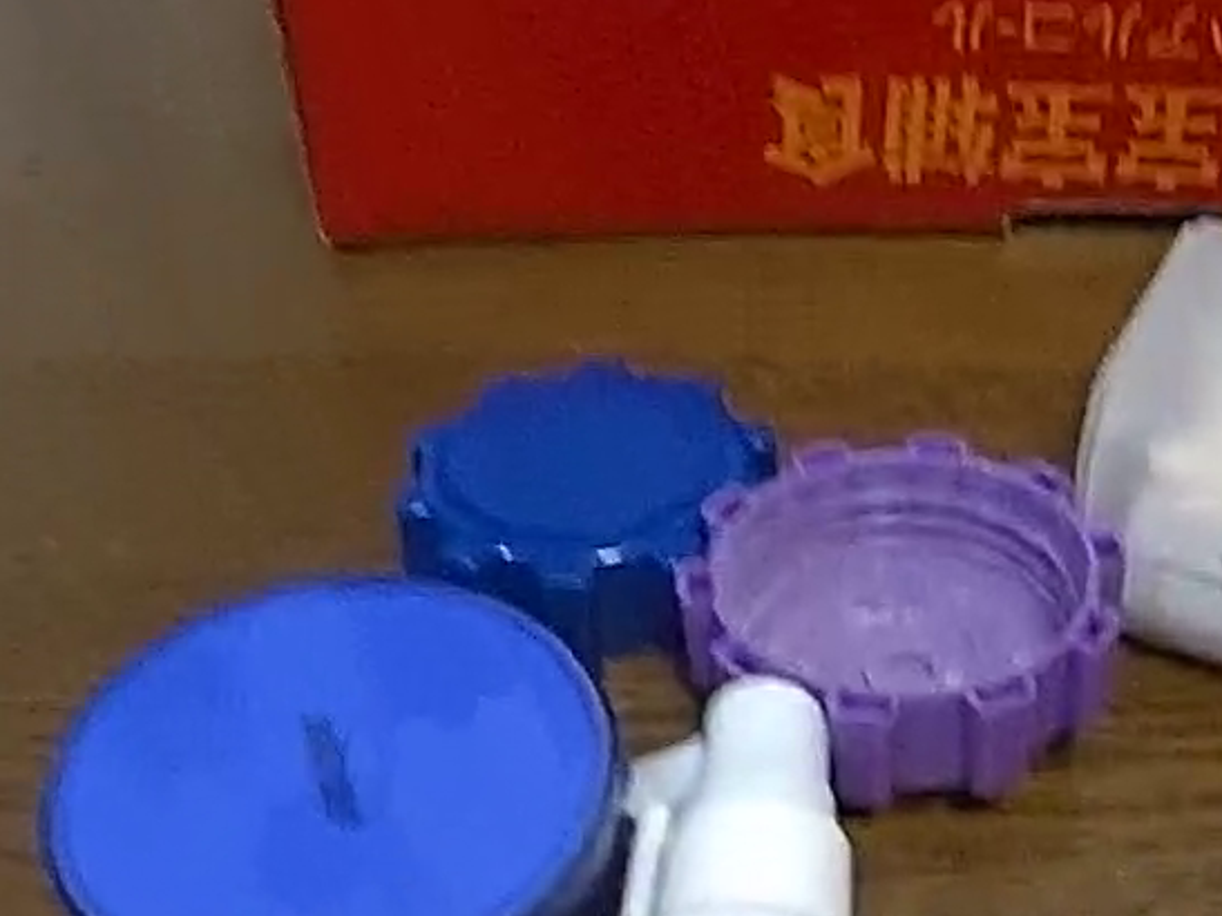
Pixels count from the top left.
**Question:** Image-space vertical direction needed to move the smooth blue cap seen at (329, 832) onto the blue ridged cap seen at (566, 490): up or down?
**Answer:** up

**Question:** Does the purple cap seen at (937, 590) measure under 0.022 metres across? Write 1 for yes and 0 for no.
**Answer:** 0

**Question:** Which way along the image's horizontal axis does the purple cap seen at (937, 590) need to go to meet the blue ridged cap seen at (566, 490)? Reply with left or right.
**Answer:** left

